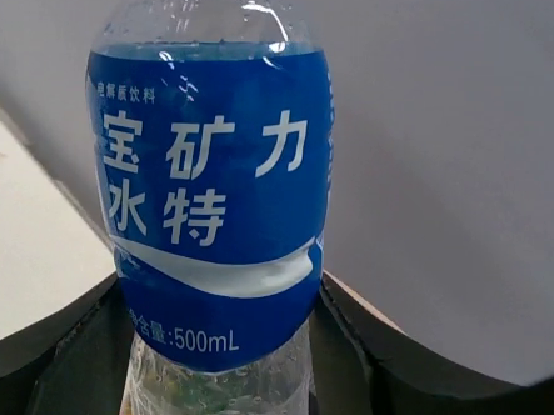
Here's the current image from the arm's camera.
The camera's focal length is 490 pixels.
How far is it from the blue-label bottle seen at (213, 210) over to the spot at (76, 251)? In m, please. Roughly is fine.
My estimate is 0.59 meters.
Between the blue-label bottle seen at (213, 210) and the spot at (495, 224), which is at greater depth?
I think the spot at (495, 224).
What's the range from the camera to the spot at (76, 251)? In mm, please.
About 629 millimeters.
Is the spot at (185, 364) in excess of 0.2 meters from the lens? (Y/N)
N
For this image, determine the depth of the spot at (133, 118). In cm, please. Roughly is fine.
Its depth is about 9 centimeters.
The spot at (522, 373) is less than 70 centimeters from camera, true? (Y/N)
Y
